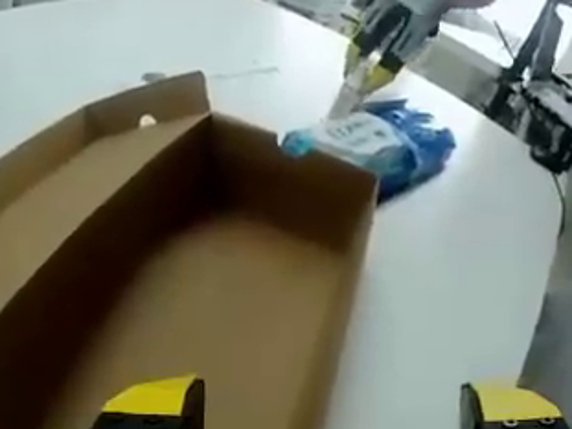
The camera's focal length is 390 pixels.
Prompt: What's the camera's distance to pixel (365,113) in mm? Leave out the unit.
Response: 459

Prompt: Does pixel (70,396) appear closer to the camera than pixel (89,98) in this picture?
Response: Yes.

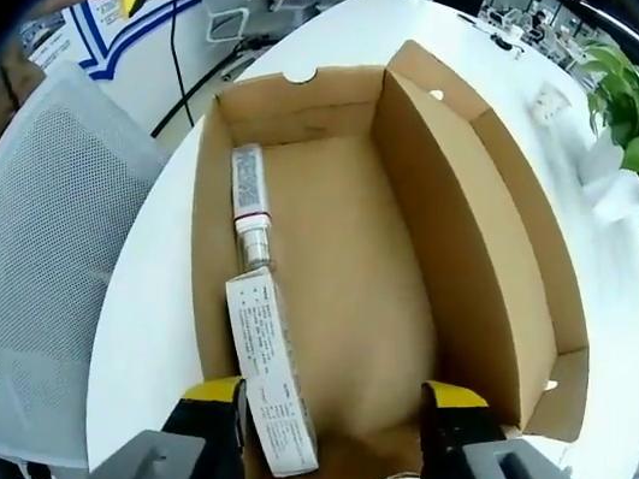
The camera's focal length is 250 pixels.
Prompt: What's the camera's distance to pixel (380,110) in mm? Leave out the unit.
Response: 217

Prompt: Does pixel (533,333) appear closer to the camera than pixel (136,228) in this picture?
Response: Yes.

